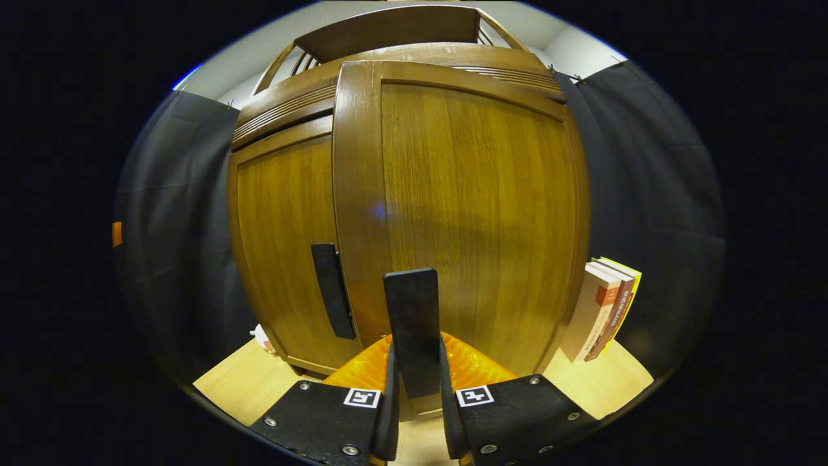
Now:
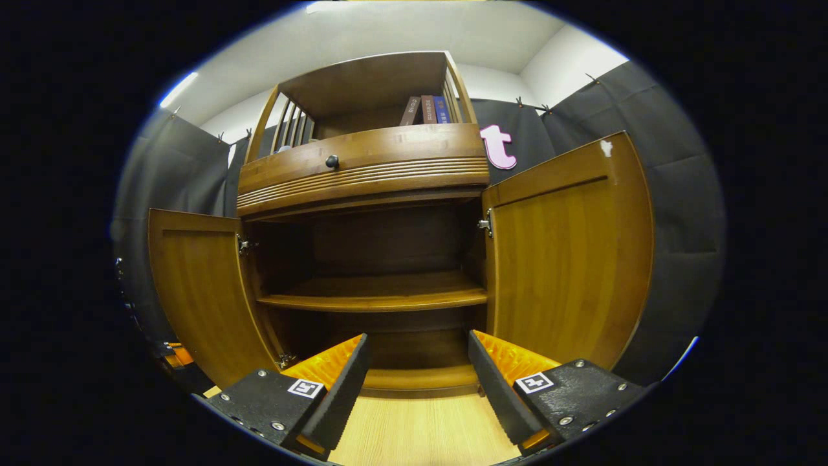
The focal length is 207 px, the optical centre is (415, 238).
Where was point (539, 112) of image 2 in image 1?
[573, 81]
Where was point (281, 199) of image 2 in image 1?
[283, 117]
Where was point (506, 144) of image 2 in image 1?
hidden
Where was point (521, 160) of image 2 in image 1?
hidden
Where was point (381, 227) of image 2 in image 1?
hidden
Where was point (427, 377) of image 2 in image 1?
hidden
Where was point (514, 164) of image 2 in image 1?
hidden
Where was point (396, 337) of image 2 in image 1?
hidden
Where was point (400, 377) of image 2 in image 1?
hidden
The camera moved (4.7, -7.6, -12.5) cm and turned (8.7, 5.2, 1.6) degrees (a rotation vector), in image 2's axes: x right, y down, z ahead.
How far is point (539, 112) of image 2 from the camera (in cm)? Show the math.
Match in image 1: (573, 81)
Lens distortion: too large to triangulate
Depth by eye ≈ 103.6 cm
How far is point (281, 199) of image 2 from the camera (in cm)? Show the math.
Match in image 1: (283, 117)
Lens distortion: too large to triangulate
Depth by eye ≈ 34.6 cm
